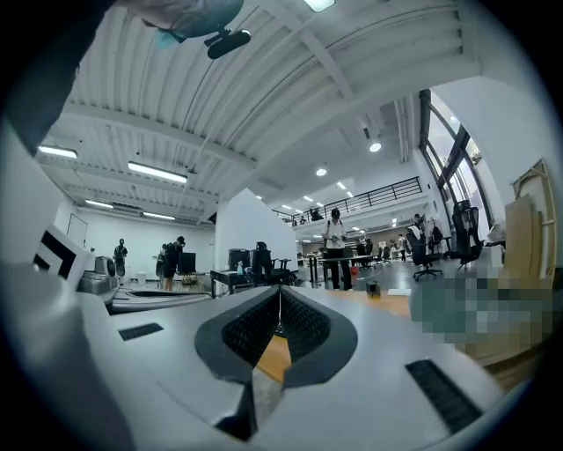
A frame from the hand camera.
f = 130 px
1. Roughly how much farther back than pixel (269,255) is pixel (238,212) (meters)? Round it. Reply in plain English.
1.3 meters.
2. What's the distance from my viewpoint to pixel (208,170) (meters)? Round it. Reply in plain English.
2.5 meters, roughly.
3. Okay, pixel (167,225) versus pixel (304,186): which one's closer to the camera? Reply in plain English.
Pixel (167,225), by the look of it.
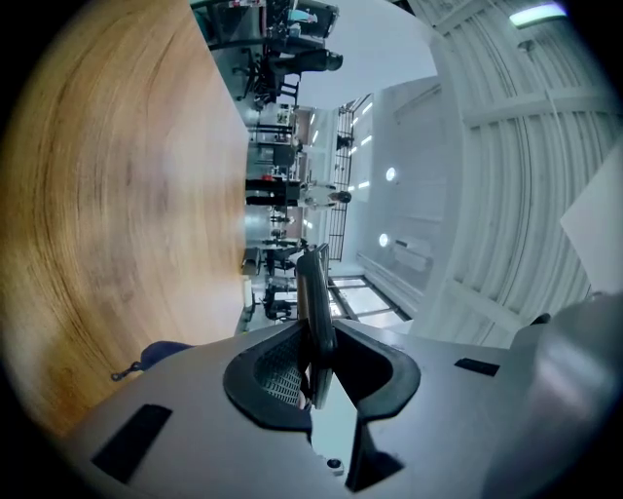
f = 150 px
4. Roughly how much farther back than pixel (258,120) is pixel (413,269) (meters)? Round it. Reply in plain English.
2.1 meters.
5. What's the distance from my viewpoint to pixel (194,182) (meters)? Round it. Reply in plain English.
0.3 meters, roughly.
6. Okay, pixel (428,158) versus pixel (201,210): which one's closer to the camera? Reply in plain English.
Pixel (201,210), by the look of it.
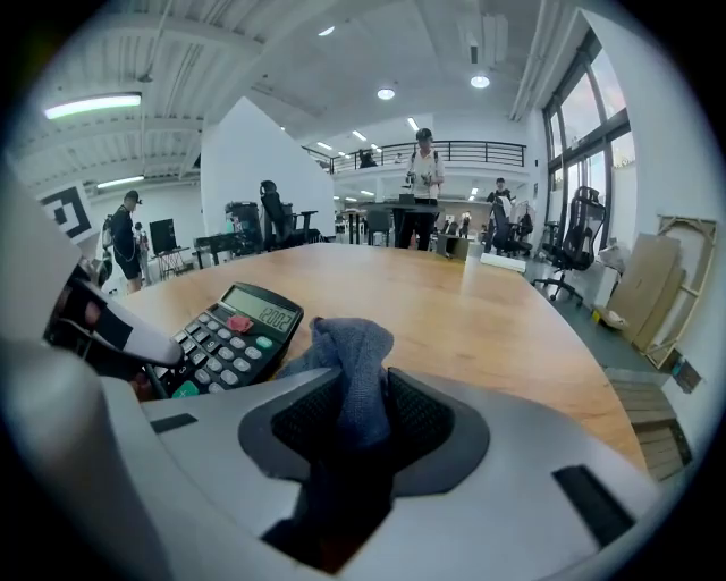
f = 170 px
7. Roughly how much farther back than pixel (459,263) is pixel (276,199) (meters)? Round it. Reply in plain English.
1.3 meters.
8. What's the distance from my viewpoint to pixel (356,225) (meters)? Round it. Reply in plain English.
3.5 meters, roughly.
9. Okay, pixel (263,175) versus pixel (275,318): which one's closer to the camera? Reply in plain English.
Pixel (275,318), by the look of it.
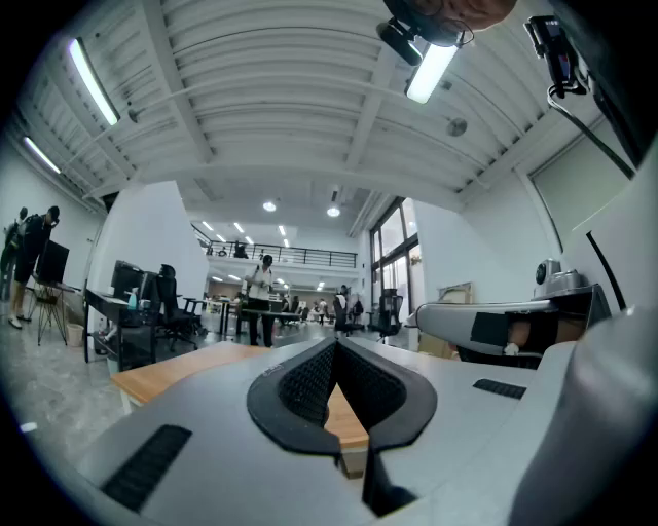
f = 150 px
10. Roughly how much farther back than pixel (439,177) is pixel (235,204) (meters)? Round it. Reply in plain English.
4.1 meters.
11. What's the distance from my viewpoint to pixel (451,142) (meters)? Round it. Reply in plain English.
1.3 meters, roughly.
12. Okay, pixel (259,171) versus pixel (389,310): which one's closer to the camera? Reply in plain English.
Pixel (259,171), by the look of it.
